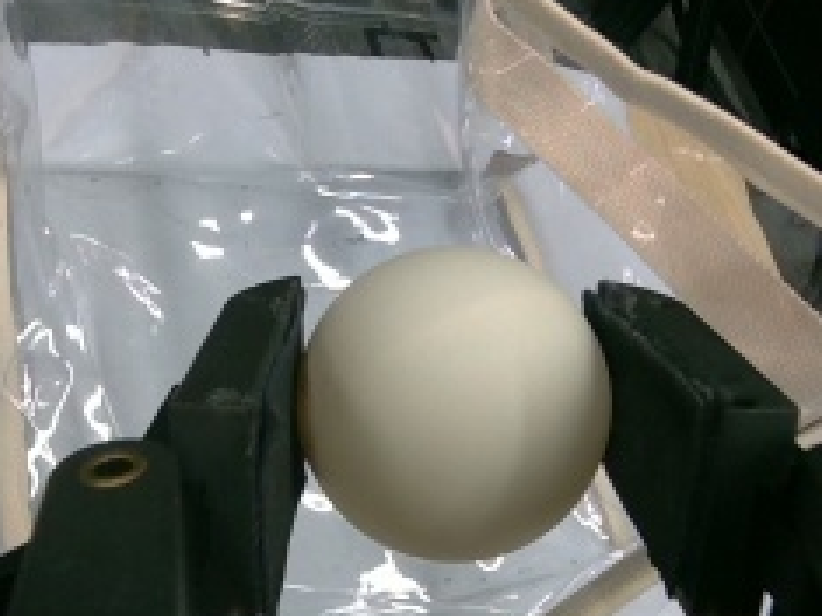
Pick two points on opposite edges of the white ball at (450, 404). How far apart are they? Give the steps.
True size ≈ 3.6 cm
Edges: (302, 404), (610, 404)
Size in pixels = 610 − 302 = 308 px
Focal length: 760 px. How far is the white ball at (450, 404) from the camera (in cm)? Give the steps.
Depth = focal length × true size / size in pixels = 760 × 3.6 / 308 = 8.9 cm
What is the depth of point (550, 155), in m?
0.257
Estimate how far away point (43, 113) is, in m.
0.331
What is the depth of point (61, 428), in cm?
28.0
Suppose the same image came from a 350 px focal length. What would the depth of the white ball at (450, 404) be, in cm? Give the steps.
Depth = focal length × true size / size in pixels = 350 × 3.6 / 308 = 4.1 cm
